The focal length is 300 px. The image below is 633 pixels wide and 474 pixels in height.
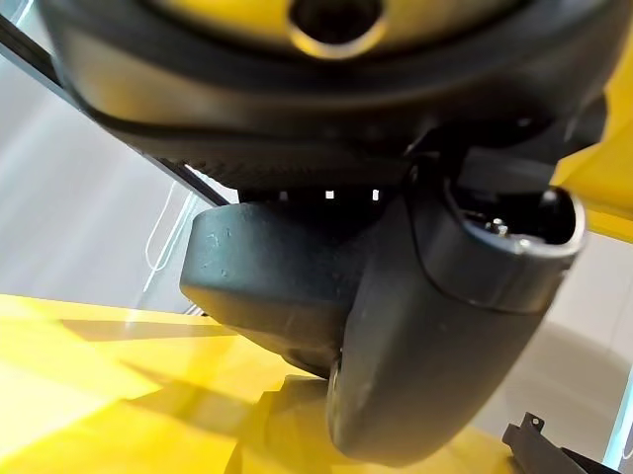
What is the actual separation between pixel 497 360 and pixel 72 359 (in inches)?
6.78

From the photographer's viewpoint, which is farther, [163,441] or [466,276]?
[163,441]

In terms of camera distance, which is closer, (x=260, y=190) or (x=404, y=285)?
(x=404, y=285)

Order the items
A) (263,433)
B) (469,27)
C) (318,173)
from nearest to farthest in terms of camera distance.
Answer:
(469,27) < (318,173) < (263,433)

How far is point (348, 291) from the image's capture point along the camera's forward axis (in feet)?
0.255

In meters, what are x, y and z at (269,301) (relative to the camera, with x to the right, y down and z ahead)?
(-0.018, 0.015, 0.085)

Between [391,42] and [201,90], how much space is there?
0.033 metres

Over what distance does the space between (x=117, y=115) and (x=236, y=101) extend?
28mm

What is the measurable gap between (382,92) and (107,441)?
0.372ft

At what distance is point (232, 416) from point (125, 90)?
0.134 m

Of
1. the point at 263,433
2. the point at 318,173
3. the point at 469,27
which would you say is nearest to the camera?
the point at 469,27

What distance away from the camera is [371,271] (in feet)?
0.222

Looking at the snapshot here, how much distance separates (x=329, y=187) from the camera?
79mm

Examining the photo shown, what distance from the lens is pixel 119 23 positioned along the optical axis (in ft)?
0.154

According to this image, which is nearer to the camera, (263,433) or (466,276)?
(466,276)

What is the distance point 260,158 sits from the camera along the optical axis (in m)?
0.064

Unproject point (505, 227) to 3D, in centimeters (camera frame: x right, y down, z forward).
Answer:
(3.3, -0.4, 5.6)

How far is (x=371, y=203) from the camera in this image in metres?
0.078

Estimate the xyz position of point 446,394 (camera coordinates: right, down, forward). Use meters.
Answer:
(0.025, 0.032, 0.065)

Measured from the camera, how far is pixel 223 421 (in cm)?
12.9

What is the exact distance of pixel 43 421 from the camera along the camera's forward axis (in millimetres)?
89

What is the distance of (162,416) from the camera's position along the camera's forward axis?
0.383 ft

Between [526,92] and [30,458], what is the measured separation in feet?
0.420
